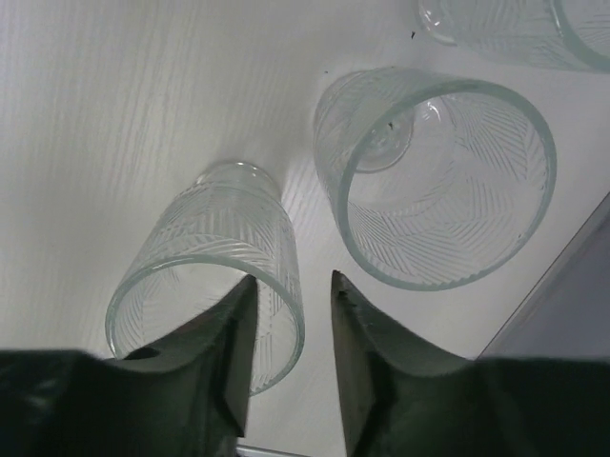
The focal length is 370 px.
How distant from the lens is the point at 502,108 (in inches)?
4.24

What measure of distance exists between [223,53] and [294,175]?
7.5 cm

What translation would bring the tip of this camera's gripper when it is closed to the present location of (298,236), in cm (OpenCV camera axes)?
(0.0, -1.7, 9.1)

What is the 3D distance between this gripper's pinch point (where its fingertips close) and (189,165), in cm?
10.7

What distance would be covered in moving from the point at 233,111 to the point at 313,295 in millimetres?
133

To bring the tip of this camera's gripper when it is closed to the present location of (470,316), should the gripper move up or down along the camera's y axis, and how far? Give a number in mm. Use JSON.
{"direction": "down", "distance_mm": 45}

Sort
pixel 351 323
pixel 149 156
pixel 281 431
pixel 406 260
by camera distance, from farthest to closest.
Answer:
pixel 281 431 → pixel 149 156 → pixel 406 260 → pixel 351 323

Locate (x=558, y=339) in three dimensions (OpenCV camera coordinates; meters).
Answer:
(0.206, 0.088, 0.300)

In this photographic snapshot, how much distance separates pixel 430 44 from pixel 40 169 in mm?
224

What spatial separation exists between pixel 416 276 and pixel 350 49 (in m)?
0.129

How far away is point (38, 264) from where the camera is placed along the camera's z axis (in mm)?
234

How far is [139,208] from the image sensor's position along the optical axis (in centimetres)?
22.2

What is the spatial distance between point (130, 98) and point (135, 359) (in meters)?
0.168

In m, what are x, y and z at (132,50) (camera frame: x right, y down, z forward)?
(-0.086, -0.090, 0.184)

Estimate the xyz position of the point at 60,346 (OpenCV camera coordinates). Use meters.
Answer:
(-0.175, 0.082, 0.265)

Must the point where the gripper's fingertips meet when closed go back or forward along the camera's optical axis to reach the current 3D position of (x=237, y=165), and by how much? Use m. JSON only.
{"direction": "forward", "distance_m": 0.066}

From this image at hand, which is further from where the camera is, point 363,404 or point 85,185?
point 85,185

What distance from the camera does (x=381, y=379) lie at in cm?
6.2

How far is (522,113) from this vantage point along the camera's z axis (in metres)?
0.104

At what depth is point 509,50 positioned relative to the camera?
199mm

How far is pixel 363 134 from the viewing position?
0.101 metres

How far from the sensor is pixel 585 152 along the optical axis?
0.231 meters

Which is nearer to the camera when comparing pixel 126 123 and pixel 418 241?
pixel 418 241

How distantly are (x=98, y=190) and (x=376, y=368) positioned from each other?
0.205 m

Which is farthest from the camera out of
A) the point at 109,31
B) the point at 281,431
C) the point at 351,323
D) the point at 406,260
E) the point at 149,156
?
the point at 281,431

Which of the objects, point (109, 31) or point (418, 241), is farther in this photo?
point (109, 31)

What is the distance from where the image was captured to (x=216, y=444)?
7.6 centimetres
